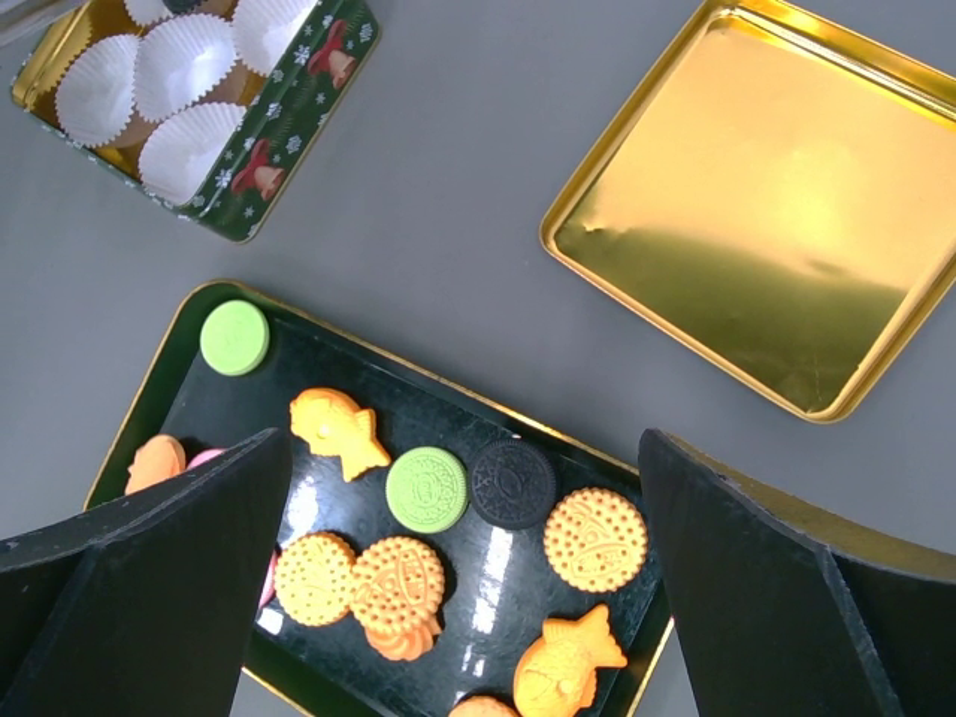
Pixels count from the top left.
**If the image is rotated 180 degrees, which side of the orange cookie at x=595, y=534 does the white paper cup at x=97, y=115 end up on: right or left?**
right

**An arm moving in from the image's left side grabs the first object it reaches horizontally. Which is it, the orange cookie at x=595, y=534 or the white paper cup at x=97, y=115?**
the white paper cup

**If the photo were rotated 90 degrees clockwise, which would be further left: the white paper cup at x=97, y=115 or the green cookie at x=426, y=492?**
the green cookie

